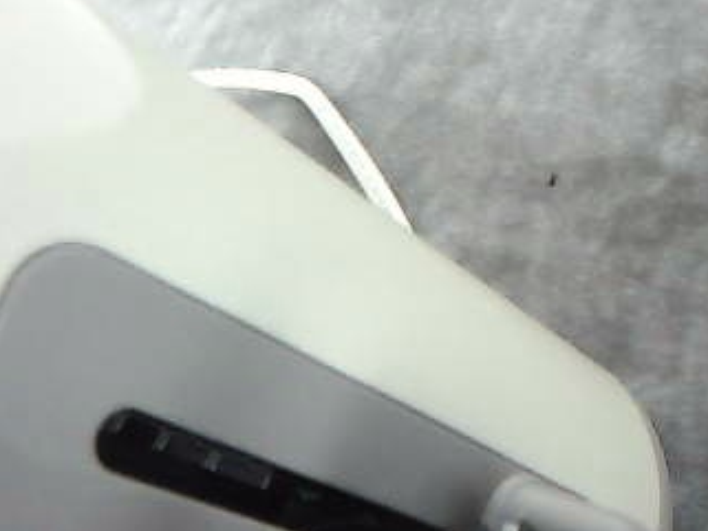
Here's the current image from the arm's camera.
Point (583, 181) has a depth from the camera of 260 millimetres.
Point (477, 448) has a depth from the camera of 143 millimetres.
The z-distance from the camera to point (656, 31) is 265 millimetres.
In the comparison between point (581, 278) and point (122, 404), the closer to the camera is point (122, 404).
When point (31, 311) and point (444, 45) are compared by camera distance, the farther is point (444, 45).
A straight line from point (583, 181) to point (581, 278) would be 29 millimetres long.
